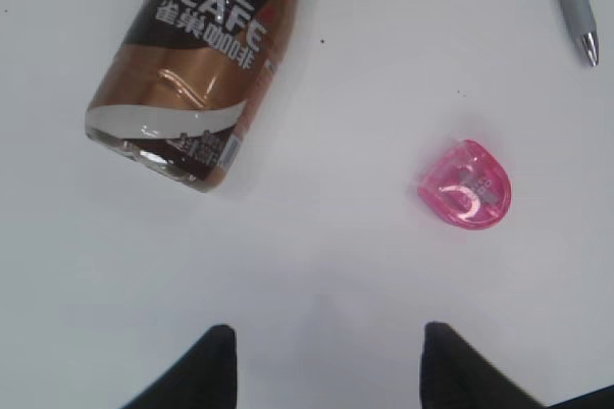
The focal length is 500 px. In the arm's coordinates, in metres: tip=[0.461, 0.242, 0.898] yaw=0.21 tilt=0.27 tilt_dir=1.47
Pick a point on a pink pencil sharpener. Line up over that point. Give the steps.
Pink pencil sharpener: at (464, 186)
Spot straight below the gripper: (305, 262)
Gap right in the image ≈ 0.076 m
Gap up in the image ≈ 0.039 m
Image right, in the arm's axes = (cos(yaw), sin(yaw)) = (cos(0.21), sin(0.21)) = (0.978, 0.208)
Image up, in the arm's axes = (-sin(yaw), cos(yaw)) = (-0.208, 0.978)
Move = gap right · image right + gap up · image up = 0.076 · (0.978, 0.208) + 0.039 · (-0.208, 0.978) = (0.066, 0.054) m
New position = tip + move = (0.461, 0.242) + (0.066, 0.054) = (0.527, 0.296) m
Length of the move = √(0.066² + 0.054²) = 0.085 m
Lined up already (within 0.02 m)? 0.085 ≥ 0.02, so no
